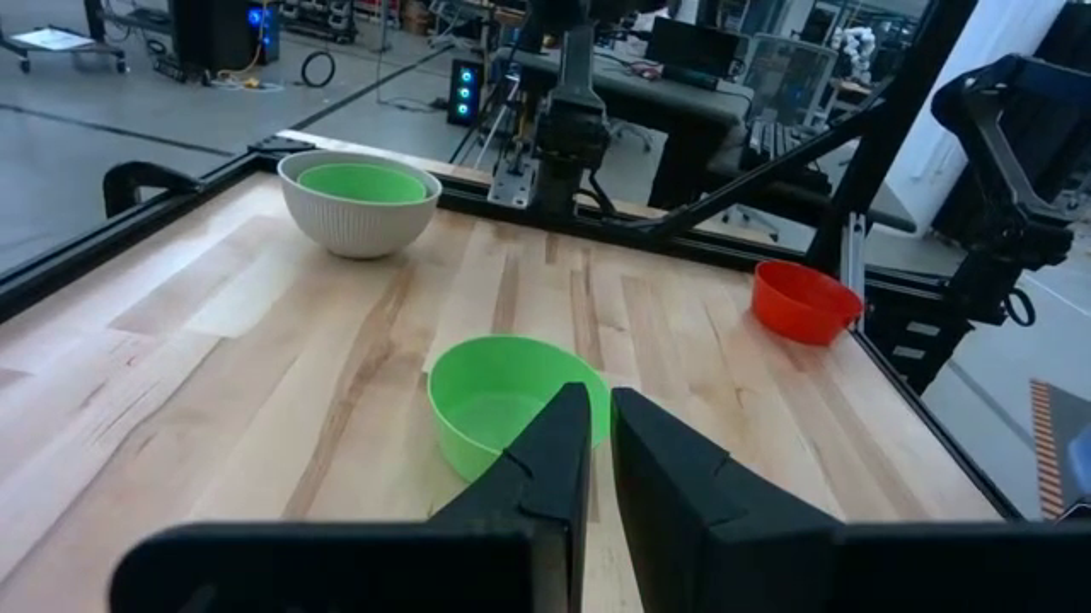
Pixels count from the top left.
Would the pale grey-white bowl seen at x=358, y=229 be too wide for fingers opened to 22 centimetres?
Nope
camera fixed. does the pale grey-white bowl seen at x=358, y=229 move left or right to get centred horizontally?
Right
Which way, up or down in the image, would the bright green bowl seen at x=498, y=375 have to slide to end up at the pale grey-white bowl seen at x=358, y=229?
Up
